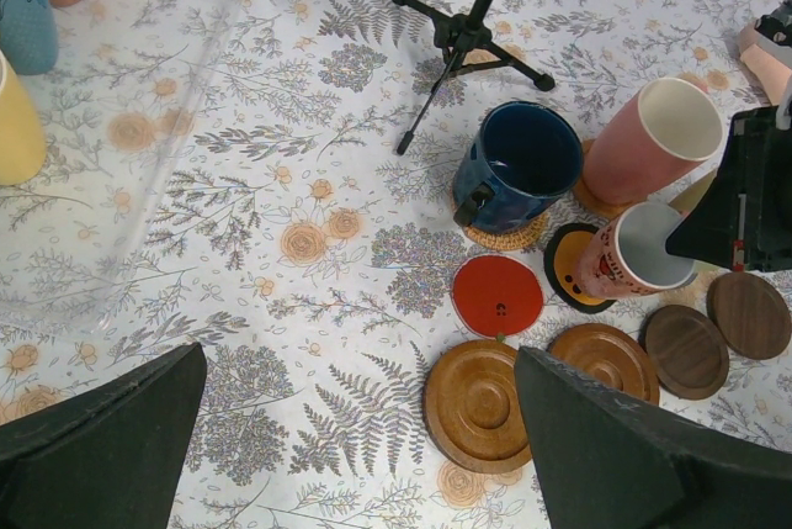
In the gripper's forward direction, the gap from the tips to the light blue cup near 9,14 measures 33 cm.
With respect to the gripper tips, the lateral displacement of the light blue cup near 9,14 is 27 cm to the left.
